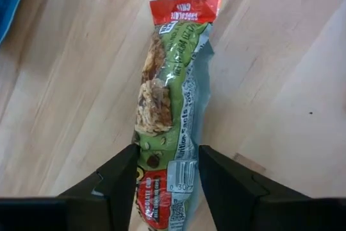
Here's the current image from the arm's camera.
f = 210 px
Prompt: In this camera frame, is the green bar @ <170, 109> above or below where the gripper is pointing, i.e. should it move up or down?
Response: up

